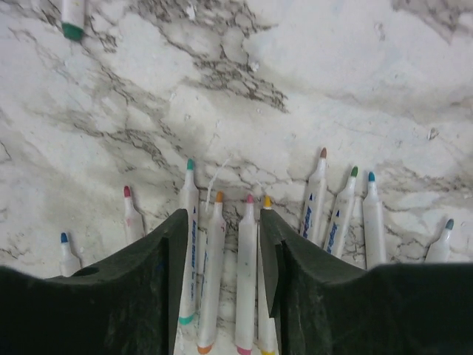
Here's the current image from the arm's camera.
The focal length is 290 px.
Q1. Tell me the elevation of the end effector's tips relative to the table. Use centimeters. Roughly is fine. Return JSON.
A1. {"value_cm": 5}

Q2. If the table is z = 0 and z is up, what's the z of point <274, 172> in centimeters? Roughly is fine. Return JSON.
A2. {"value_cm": 0}

